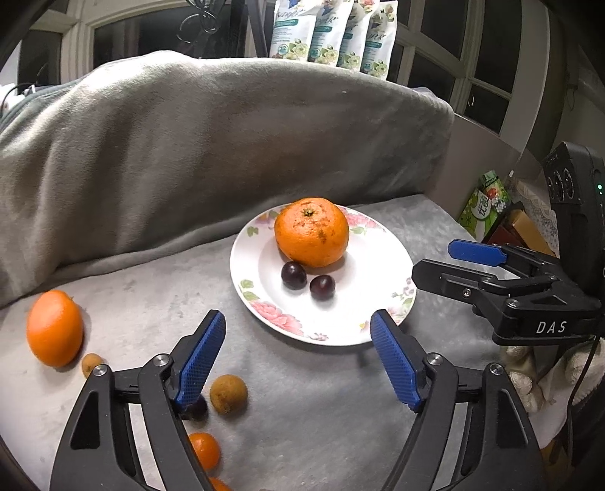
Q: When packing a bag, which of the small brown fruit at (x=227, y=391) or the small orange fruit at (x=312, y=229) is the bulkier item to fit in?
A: The small orange fruit
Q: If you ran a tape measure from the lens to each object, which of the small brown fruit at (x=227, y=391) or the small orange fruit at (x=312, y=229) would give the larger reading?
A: The small orange fruit
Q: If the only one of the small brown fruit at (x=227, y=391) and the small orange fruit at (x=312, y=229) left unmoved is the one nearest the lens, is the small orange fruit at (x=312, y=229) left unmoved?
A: No
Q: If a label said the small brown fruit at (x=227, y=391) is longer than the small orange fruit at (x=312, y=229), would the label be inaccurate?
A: Yes
